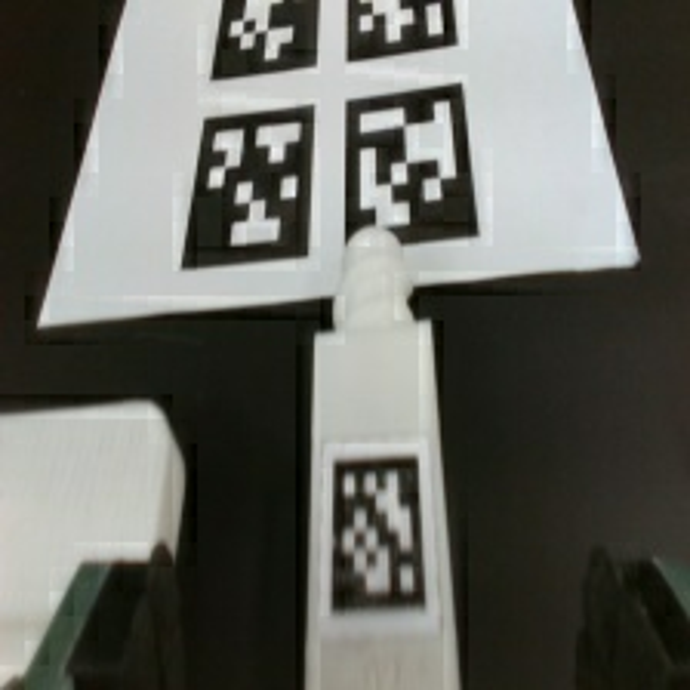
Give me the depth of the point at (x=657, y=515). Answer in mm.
The point at (x=657, y=515) sits about 130 mm away.
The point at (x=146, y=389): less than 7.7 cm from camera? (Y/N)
N
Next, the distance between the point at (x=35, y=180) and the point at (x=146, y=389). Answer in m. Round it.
Roughly 0.09 m in a straight line.
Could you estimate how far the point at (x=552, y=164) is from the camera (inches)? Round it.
The point at (x=552, y=164) sits about 7 in away.
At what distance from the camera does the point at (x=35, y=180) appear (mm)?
That's 209 mm.
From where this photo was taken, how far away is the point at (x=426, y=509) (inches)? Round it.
Around 4 in.
